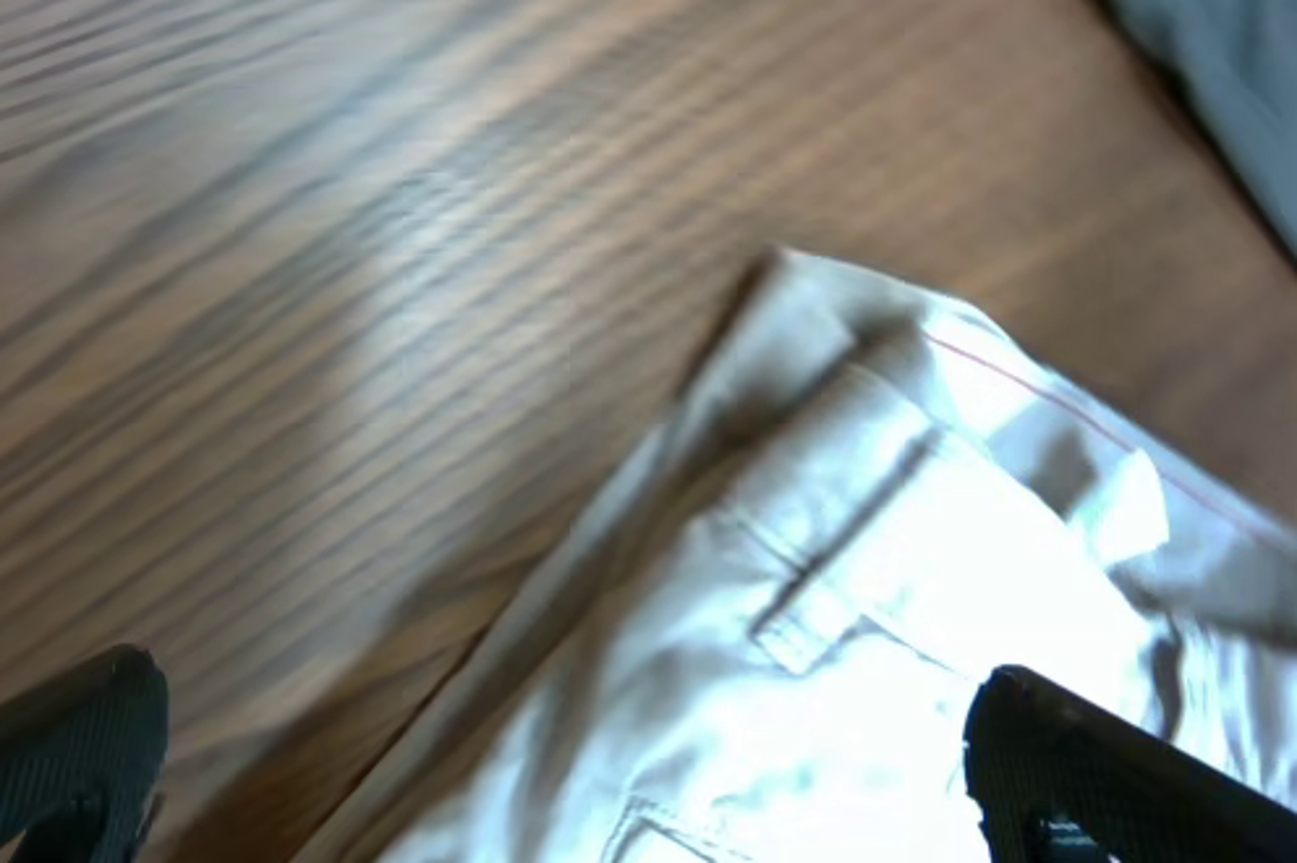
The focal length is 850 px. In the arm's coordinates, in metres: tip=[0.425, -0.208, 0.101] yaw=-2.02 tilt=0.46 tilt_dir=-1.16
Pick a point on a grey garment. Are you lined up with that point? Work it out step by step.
Grey garment: at (1259, 3)
Where the gripper would land: (426, 489)
Offset right in the image ≈ 0.241 m
Offset up in the image ≈ 0.132 m
Image right, in the arm's axes = (cos(yaw), sin(yaw)) = (cos(-2.02), sin(-2.02)) = (-0.434, -0.901)
Image up, in the arm's axes = (-sin(yaw), cos(yaw)) = (0.901, -0.434)
Move = offset right × image right + offset up × image up = 0.241 × (-0.434, -0.901) + 0.132 × (0.901, -0.434) = (0.014, -0.274) m
Goal = tip + move = (0.425, -0.208) + (0.014, -0.274) = (0.439, -0.482) m
Length of the move = √(0.014² + (-0.274)²) = 0.274 m
Lined up (within 0.02 m)? 0.274 ≥ 0.02, so no
